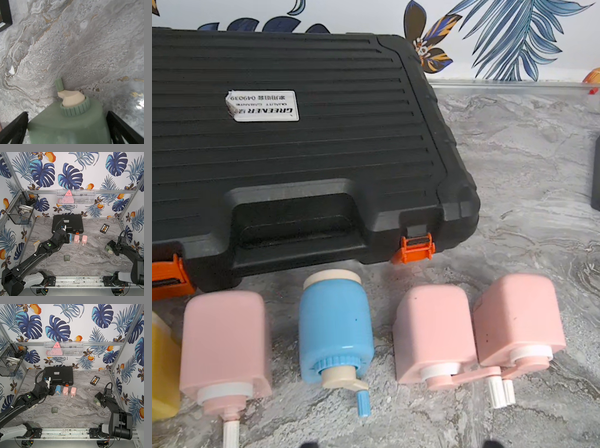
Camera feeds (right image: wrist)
(1) Not the length, the width: how wide is the blue sharpener @ 335,333?
Solution: 5.5cm
(2) What distance is there between the black case @ 249,161 and the blue sharpener @ 335,333?
Solution: 16.9cm
(3) From where this photo was taken, how far away is the black case @ 249,161?
Solution: 32.7cm
